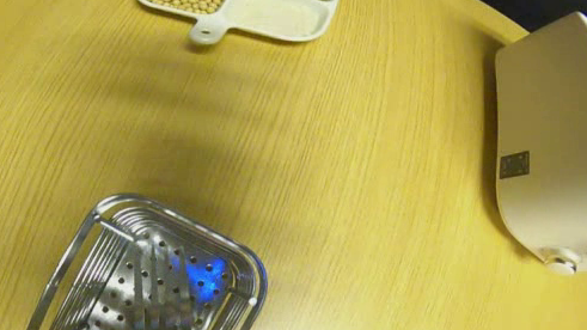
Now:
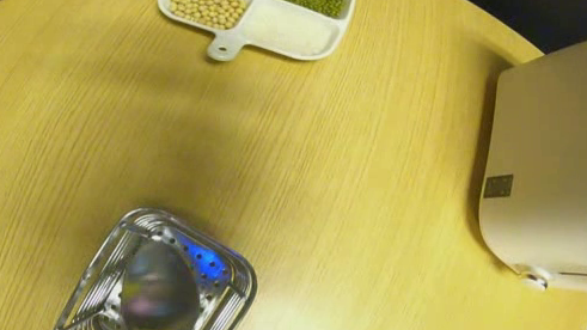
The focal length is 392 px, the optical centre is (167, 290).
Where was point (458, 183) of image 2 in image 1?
[470, 167]
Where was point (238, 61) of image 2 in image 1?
[223, 45]
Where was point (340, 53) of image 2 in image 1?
[331, 34]
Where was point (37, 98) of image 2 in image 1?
[8, 97]
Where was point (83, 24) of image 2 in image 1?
[56, 19]
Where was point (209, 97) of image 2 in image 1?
[195, 86]
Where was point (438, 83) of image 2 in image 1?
[434, 64]
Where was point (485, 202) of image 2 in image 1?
[503, 183]
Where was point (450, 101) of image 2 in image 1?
[449, 82]
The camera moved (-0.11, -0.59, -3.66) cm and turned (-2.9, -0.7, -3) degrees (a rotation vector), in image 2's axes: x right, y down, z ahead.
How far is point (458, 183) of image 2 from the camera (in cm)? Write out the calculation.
Match in image 1: (470, 167)
Lens distortion: too large to triangulate
Estimated depth: about 25.5 cm
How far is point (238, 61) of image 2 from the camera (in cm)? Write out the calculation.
Match in image 1: (223, 45)
Lens distortion: too large to triangulate
Estimated depth: about 26.5 cm
